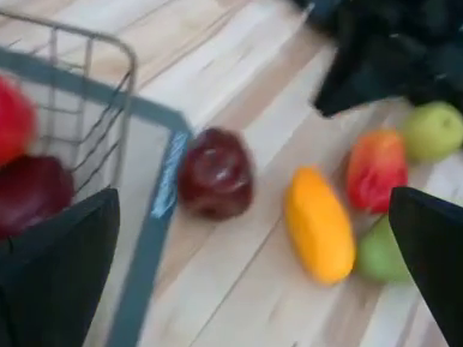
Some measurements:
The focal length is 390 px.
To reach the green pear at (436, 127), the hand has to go right.
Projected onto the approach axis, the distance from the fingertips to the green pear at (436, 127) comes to 357 mm.
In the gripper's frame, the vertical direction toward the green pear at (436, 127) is down.
